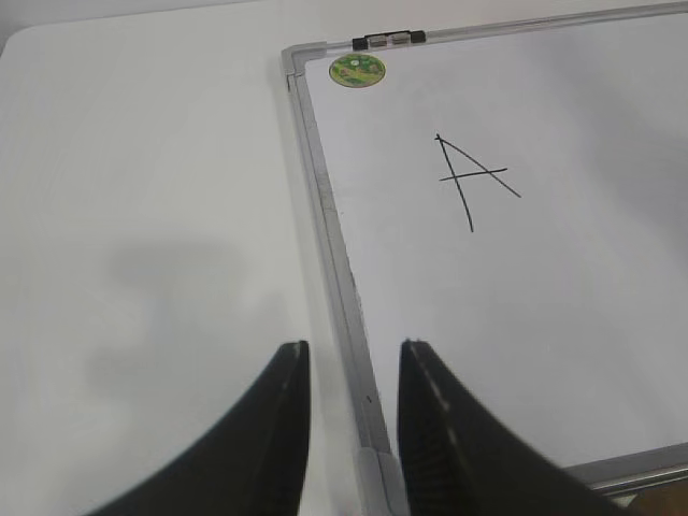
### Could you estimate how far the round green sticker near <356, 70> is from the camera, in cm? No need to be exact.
54 cm

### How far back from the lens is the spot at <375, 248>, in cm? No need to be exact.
40 cm

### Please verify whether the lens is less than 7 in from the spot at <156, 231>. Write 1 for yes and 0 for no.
0

